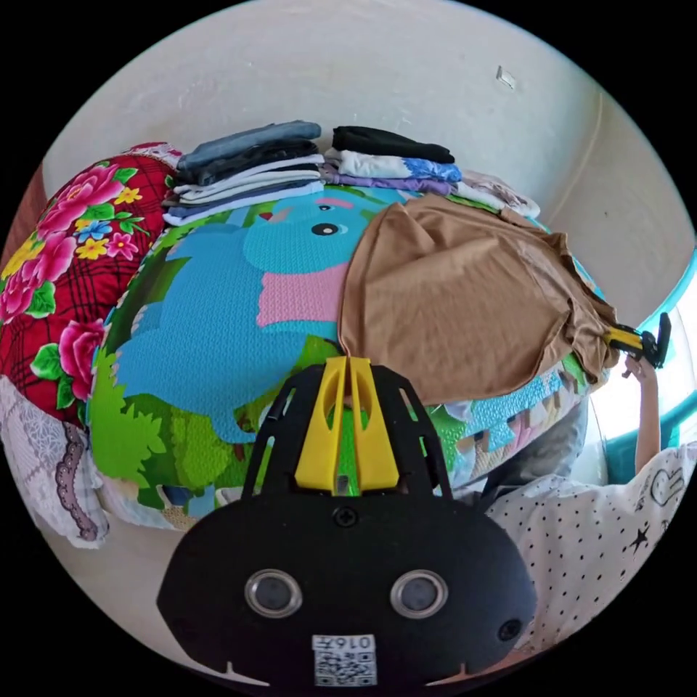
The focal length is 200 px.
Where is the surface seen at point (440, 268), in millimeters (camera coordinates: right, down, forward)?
(150, -142, 305)

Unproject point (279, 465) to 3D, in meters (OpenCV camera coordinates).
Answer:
(-0.025, 0.039, 0.063)

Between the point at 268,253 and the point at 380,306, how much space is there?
218 mm

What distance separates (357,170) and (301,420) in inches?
26.24

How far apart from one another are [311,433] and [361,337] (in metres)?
0.18

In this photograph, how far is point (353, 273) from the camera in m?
0.30

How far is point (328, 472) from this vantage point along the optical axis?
0.06 m

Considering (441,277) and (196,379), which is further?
(441,277)

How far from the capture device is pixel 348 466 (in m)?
0.18

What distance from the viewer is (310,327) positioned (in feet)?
0.81

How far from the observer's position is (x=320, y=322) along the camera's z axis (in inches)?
9.92

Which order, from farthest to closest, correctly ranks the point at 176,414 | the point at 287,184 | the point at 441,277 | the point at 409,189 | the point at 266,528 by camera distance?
the point at 409,189 → the point at 287,184 → the point at 441,277 → the point at 176,414 → the point at 266,528

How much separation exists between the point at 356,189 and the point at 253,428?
0.66 m

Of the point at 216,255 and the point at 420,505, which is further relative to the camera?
the point at 216,255

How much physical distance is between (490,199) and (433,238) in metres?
0.56

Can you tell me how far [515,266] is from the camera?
35.5 centimetres

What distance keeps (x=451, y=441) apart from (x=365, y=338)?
156 mm

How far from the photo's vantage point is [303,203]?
0.42 m

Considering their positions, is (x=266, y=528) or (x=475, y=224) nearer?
(x=266, y=528)

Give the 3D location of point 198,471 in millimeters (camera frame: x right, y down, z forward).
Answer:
(-161, 124, 160)

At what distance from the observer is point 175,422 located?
17.6 centimetres

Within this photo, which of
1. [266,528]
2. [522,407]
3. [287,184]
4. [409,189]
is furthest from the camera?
[409,189]

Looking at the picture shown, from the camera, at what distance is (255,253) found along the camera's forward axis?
0.31m
